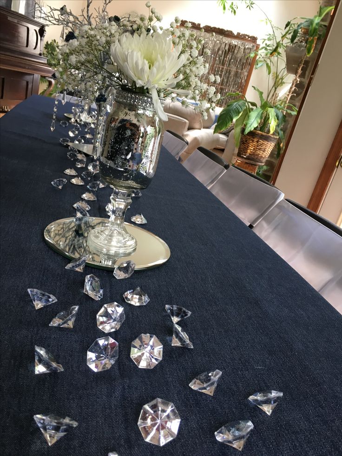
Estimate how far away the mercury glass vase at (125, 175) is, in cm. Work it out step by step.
Edge pixels: (141, 94), (107, 259)
Physical size ≈ 32.3 cm
Size in the image = sqrt((141 - 107)^2 + (259 - 94)^2) = 168 px
Focal length ≈ 390 px
Depth = focal length * physical size / size in the image = 390 * 32.3 / 168 = 75.0 cm
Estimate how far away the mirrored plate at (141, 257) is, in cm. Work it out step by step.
Edge pixels: (44, 232), (170, 256)
Physical size ≈ 27.0 cm
Size in the image = sqrt((170 - 44)^2 + (256 - 232)^2) = 128 px
Depth = focal length * physical size / size in the image = 390 * 27.0 / 128 = 82.3 cm
